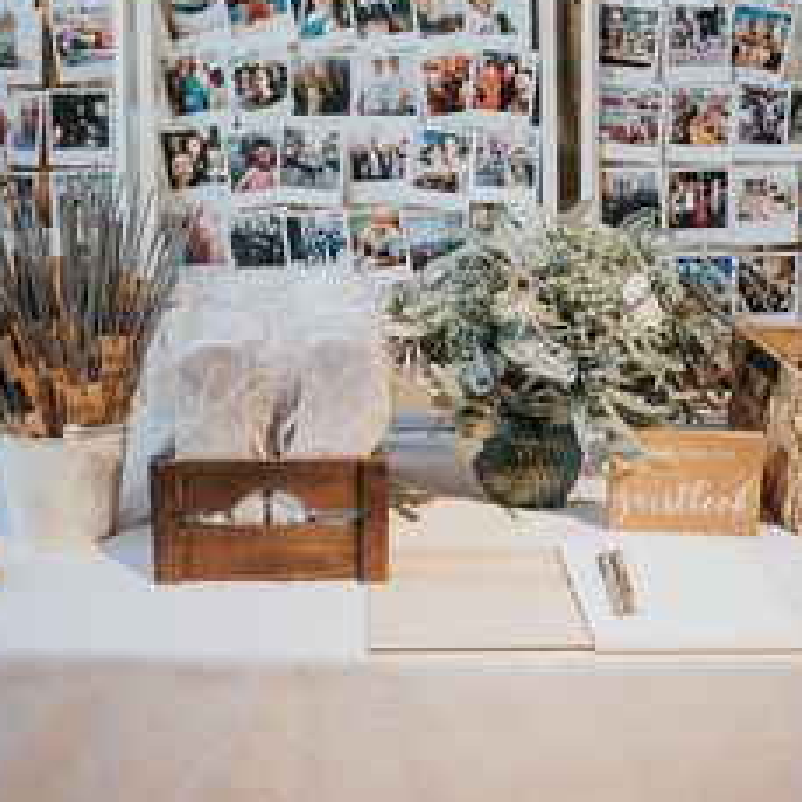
From the camera, how far is the open guest book at <684, 597>?
[A] 9 ft [B] 1 ft [C] 4 ft [D] 2 ft
C
How far back from the lens is the white vase at <61, 485>?
[A] 9 ft [B] 5 ft [C] 16 ft
B
Depth to the sparkler bundle at <43, 306>, please.
[A] 13 ft [B] 8 ft [C] 3 ft [D] 5 ft
D
